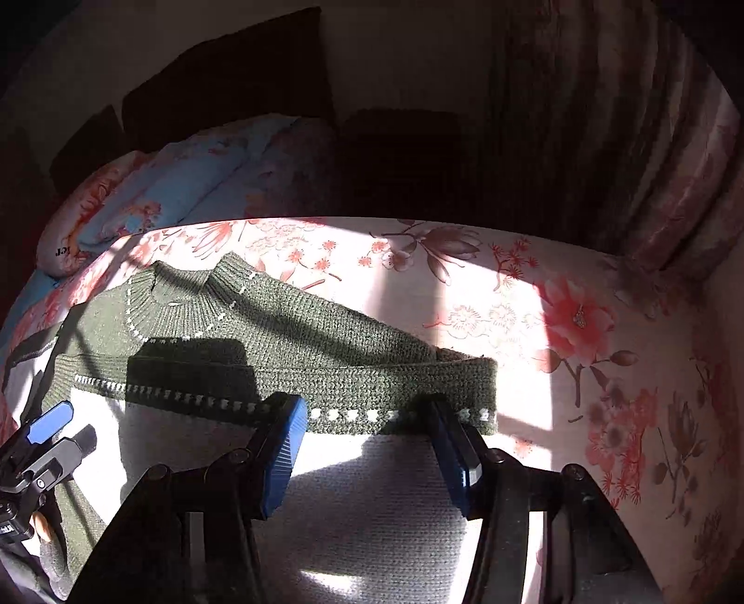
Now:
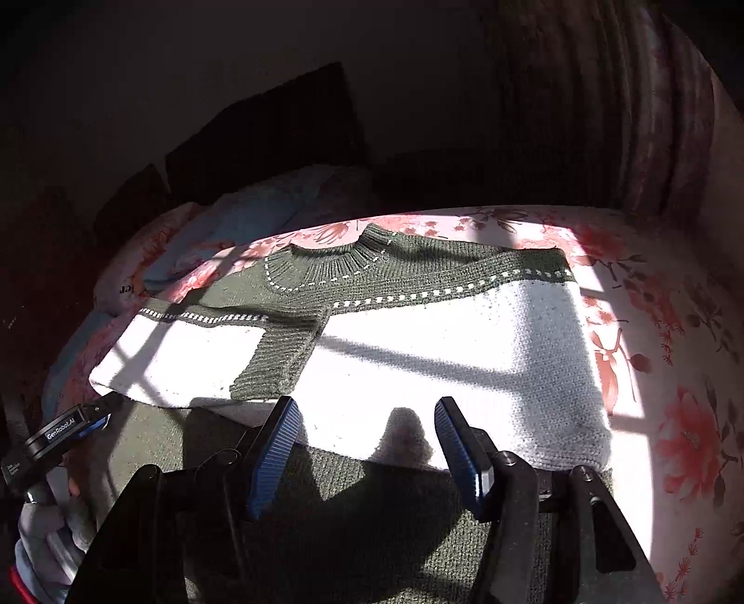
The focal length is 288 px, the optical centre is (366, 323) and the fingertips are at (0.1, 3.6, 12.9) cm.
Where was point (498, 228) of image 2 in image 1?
[425, 270]
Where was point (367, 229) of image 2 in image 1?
[221, 263]
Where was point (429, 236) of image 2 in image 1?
[313, 275]
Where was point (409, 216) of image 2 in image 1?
[307, 225]
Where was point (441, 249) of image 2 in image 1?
[305, 321]
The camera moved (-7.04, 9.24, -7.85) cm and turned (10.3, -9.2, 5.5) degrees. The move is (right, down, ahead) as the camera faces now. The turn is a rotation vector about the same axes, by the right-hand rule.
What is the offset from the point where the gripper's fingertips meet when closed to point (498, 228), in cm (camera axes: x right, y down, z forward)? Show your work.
Match in image 1: (425, 270)
Lens distortion: too large to triangulate
Depth ≈ 26.6 cm
Right of the camera ≈ 13.8 cm
Down from the camera ≈ -10.0 cm
Offset = (right, down, depth) − fingertips = (13.8, -10.0, 26.6) − (0.1, 3.6, 12.9) = (13.7, -13.6, 13.7) cm
Would the fingertips close on that exact spot? no
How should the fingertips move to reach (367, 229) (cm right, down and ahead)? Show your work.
Match in image 1: (221, 263)
Lens distortion: large, but it has little effect on this depth
Without the rotation = (221, 263) rotated by (-10.3, 9.2, -5.5) degrees = (275, 329)
Shift in y = 329 − 229 = 100 px
Pixels from centre = 329 − 323 = 6 px
Depth = (focal length × move down − pixels from centre × move ahead) ÷ shift = (288 × 9.24 − 6 × (-7.85)) ÷ 100 = (2661.12 − (-47.1)) ÷ 100 = 2708.22 ÷ 100 = 27.1 cm
Right of the camera ≈ 0.1 cm
Down from the camera ≈ -9.2 cm
Offset = (right, down, depth) − fingertips = (0.1, -9.2, 27.1) − (0.1, 3.6, 12.9) = (0.0, -12.8, 14.2) cm
Would the fingertips close on that exact spot? no
